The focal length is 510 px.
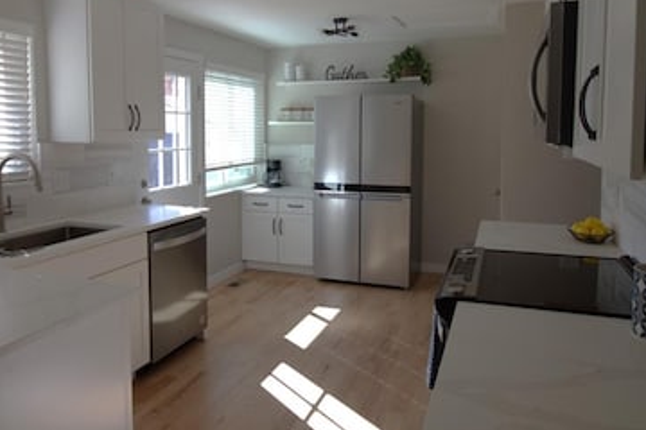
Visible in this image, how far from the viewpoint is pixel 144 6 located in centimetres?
312

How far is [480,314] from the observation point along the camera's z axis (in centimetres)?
145

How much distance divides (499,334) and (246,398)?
1.84 metres

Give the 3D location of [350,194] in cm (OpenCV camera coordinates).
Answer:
(25, -20, 467)

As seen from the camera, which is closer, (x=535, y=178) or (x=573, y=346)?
(x=573, y=346)

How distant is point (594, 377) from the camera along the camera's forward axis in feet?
3.60

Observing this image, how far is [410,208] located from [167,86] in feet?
7.58

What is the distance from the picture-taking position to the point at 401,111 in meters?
4.46

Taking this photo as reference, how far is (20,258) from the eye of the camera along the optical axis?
2165 mm

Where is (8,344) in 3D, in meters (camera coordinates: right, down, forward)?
(-0.79, 0.32, 1.30)

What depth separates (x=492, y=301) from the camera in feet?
5.06

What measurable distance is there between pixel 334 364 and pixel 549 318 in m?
1.99

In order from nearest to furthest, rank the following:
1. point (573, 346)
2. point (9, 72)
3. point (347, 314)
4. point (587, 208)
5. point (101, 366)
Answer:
1. point (573, 346)
2. point (101, 366)
3. point (9, 72)
4. point (587, 208)
5. point (347, 314)

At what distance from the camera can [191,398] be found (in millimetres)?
2803

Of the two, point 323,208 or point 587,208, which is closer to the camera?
point 587,208

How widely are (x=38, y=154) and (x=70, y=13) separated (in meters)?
0.83

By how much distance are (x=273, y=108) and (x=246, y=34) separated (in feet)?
3.29

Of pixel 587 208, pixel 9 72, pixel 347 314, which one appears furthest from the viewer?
pixel 347 314

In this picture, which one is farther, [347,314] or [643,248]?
[347,314]

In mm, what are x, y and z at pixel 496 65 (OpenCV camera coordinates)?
(1630, -1424, 4720)

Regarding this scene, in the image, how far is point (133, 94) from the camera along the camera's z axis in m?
3.12

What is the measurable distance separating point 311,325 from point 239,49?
9.02ft

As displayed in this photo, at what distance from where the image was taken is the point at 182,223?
3161mm
